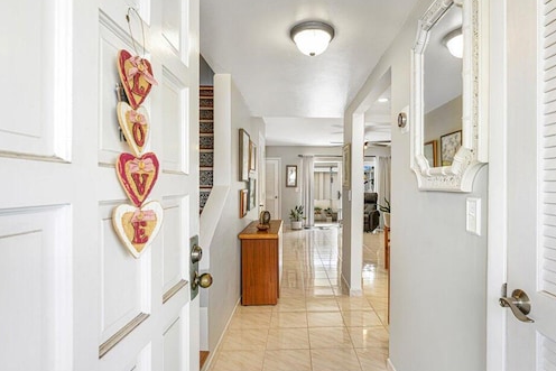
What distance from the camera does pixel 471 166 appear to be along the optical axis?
43.6 inches

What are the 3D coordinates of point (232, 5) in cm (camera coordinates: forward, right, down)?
(181, -24, -98)

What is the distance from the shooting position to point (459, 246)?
1.25 metres

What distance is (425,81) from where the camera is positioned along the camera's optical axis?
1.54m

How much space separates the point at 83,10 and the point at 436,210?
1.44 m

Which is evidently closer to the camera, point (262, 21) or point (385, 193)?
point (262, 21)

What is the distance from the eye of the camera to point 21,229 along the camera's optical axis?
454 millimetres

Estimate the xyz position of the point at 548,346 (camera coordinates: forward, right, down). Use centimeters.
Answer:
(76, 68, 40)

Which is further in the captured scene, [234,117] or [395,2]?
[234,117]

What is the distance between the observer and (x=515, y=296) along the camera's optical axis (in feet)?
2.85

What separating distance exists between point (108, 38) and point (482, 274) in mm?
1278

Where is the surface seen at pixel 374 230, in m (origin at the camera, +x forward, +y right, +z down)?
(9.00, 2.77, 1.27)

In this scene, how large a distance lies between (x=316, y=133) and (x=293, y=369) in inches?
219

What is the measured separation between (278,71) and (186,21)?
6.21 ft

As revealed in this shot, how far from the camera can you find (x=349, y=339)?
2673 mm

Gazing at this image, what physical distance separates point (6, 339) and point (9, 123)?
0.27 meters

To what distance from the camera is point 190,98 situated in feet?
3.48

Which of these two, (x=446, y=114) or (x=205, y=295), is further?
(x=205, y=295)

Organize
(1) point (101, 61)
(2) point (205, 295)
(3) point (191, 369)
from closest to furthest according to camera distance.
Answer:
(1) point (101, 61), (3) point (191, 369), (2) point (205, 295)

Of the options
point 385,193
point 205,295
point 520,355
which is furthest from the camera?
point 385,193

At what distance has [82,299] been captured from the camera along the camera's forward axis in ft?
1.80

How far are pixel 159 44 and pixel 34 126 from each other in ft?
1.51

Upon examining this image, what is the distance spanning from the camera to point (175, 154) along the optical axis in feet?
3.16
